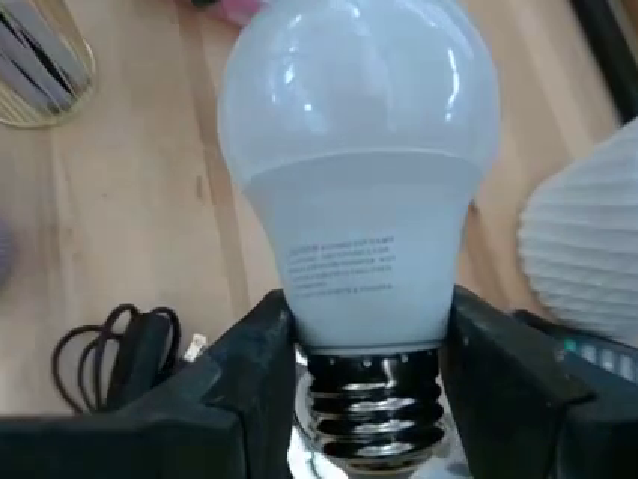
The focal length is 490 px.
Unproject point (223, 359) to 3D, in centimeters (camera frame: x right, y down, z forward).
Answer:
(-1.4, 1.8, 7.4)

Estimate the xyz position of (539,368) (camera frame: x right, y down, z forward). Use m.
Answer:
(0.031, 0.018, 0.069)

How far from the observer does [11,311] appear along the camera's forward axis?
0.282m

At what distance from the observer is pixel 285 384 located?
86mm

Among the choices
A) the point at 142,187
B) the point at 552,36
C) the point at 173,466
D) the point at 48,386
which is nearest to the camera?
the point at 173,466

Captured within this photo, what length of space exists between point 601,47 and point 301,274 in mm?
391

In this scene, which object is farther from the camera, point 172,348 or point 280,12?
point 172,348

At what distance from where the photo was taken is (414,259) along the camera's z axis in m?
0.092

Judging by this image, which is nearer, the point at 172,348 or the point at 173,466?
the point at 173,466

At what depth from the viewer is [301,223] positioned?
3.62 inches

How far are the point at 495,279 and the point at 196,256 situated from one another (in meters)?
0.194

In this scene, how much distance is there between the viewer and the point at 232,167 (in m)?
0.098

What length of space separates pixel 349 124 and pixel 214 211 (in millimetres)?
240

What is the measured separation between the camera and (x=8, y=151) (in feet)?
1.006

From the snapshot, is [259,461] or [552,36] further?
[552,36]

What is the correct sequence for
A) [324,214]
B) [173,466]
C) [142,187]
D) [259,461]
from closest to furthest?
[173,466] < [259,461] < [324,214] < [142,187]

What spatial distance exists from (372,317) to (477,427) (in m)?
0.026

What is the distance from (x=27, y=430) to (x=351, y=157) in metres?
0.063

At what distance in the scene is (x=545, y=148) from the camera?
1.175ft

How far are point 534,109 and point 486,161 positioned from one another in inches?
12.21

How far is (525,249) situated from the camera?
32.1cm

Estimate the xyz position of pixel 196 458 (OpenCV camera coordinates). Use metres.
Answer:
(-0.011, 0.020, 0.045)

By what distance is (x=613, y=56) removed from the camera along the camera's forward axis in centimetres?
37.0
